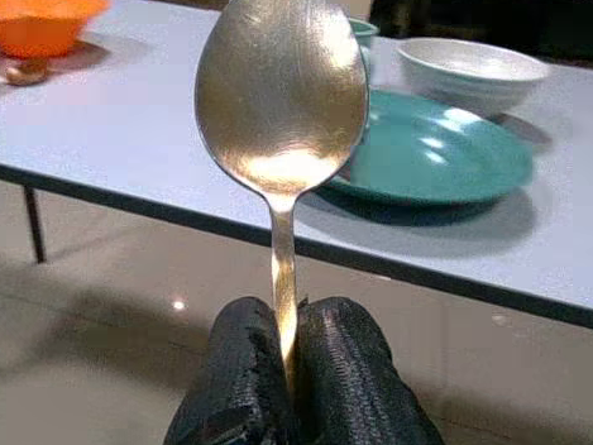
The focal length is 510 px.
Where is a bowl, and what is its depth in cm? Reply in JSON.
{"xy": [486, 85], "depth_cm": 48.0}
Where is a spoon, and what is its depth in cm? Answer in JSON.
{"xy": [28, 72], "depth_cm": 55.2}
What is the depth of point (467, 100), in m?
0.499
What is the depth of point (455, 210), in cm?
39.3
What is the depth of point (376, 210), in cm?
38.2
